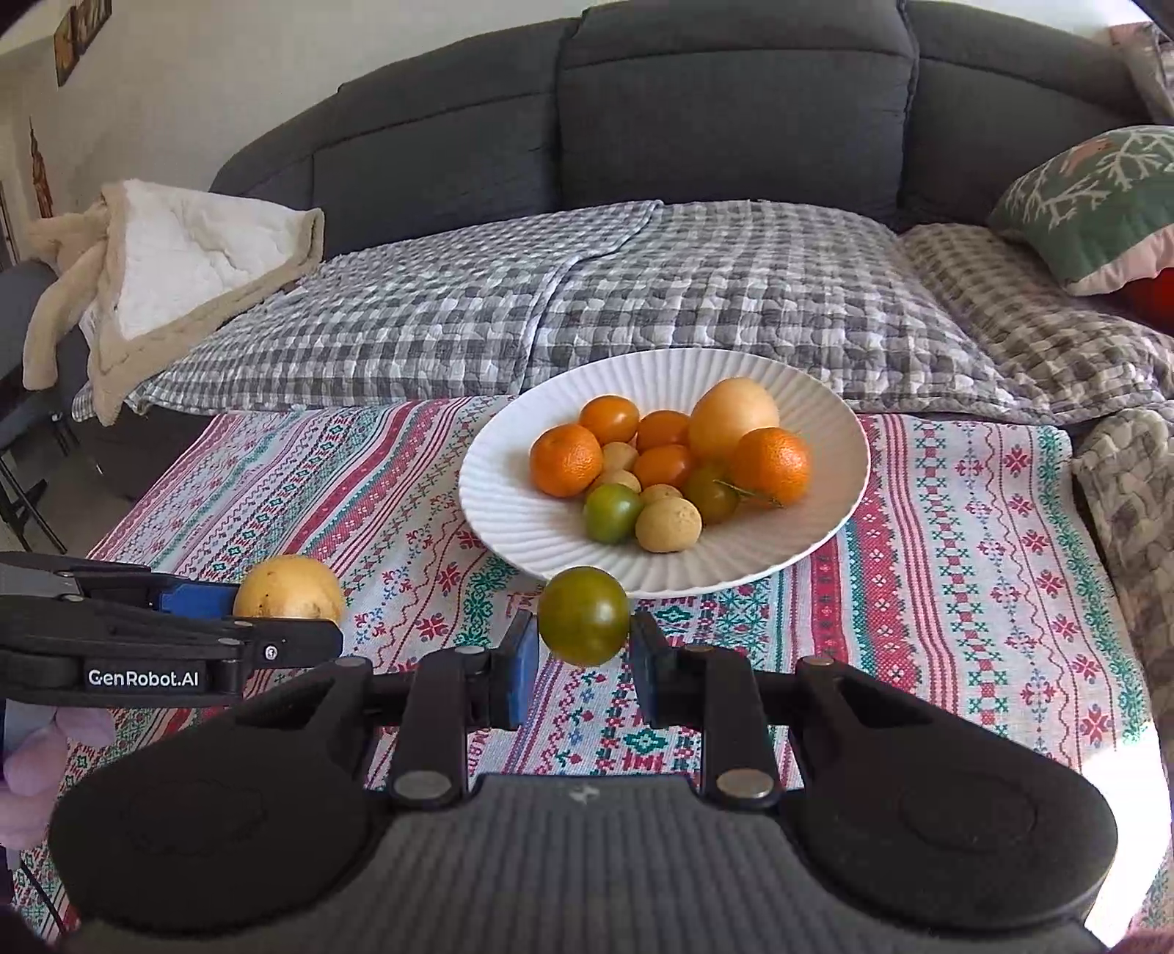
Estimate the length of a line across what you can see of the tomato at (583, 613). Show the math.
True size ≈ 2.6 cm
Edge pixels: (583, 566), (583, 665)
Size in the image = 665 − 566 = 99 px
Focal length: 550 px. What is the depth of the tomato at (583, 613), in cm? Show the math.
Depth = focal length × true size / size in the image = 550 × 2.6 / 99 = 14.4 cm
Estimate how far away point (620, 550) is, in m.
0.25
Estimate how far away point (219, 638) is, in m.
0.12
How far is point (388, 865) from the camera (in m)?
0.04
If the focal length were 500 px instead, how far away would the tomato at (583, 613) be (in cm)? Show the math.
Depth = focal length × true size / size in the image = 500 × 2.6 / 99 = 13.1 cm
